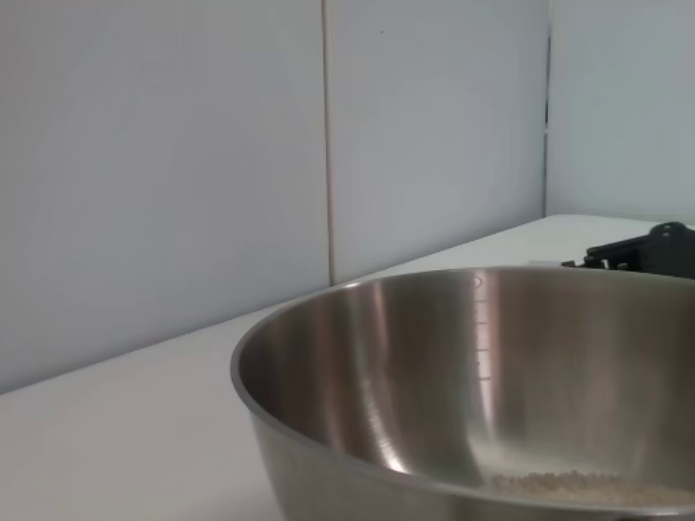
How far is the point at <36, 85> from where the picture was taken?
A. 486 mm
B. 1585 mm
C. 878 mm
A. 486 mm
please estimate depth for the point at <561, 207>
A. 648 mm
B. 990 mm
B. 990 mm
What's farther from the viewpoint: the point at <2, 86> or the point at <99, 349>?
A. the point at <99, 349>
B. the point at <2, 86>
A. the point at <99, 349>
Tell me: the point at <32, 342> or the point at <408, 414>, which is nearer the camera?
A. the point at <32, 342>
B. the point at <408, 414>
B. the point at <408, 414>
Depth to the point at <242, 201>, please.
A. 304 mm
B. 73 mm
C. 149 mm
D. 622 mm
D. 622 mm
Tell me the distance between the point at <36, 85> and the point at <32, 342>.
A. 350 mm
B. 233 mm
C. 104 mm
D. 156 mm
D. 156 mm
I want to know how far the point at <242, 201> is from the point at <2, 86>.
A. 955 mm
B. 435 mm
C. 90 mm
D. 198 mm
D. 198 mm
